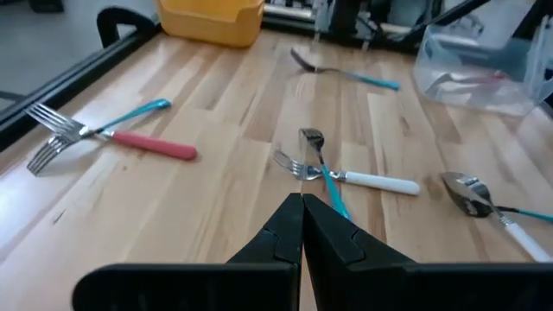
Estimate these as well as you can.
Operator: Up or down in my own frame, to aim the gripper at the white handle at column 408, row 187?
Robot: Down
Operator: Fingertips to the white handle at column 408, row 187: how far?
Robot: About 24.3 centimetres
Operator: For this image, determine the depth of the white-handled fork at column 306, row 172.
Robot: About 32.0 centimetres
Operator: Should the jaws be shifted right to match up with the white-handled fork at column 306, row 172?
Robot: Yes
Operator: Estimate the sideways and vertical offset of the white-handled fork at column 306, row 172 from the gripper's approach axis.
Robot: Right by 2.1 centimetres / down by 6.9 centimetres
